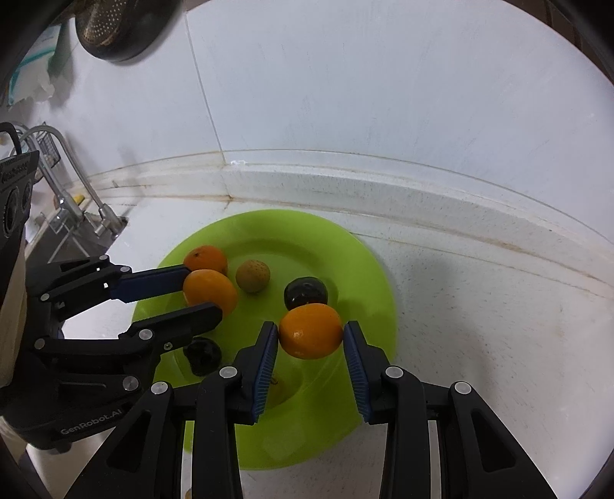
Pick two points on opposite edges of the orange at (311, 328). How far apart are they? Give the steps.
True size ≈ 2.9 cm
Opposite edges: (311, 303), (311, 359)
Size in pixels = 359 − 303 = 56 px
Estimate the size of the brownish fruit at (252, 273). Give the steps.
True size ≈ 2.6 cm
Opposite edges: (252, 259), (252, 293)
Size in pixels = 293 − 259 = 34 px
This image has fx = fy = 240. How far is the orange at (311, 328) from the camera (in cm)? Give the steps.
Depth = focal length × true size / size in pixels = 240 × 2.9 / 56 = 12.4 cm
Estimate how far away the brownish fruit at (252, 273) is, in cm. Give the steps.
Depth = focal length × true size / size in pixels = 240 × 2.6 / 34 = 18.4 cm
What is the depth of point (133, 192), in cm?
34.0
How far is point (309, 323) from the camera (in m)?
0.12
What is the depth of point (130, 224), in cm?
29.4
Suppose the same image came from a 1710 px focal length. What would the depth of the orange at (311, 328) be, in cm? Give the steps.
Depth = focal length × true size / size in pixels = 1710 × 2.9 / 56 = 88.6 cm
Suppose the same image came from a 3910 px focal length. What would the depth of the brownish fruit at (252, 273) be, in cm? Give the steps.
Depth = focal length × true size / size in pixels = 3910 × 2.6 / 34 = 299.0 cm
